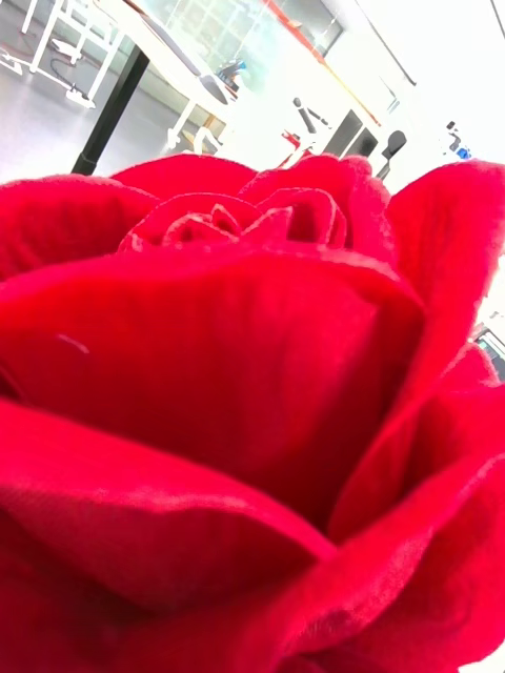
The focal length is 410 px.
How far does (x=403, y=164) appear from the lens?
210.0cm
